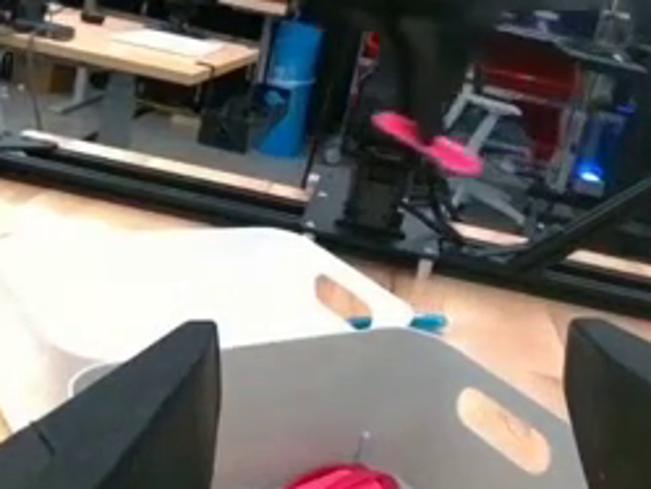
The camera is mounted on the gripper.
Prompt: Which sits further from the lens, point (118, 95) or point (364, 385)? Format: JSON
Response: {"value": "point (118, 95)"}

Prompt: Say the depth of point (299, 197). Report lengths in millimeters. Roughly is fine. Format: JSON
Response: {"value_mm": 846}

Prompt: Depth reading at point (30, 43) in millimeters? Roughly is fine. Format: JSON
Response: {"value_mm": 1960}

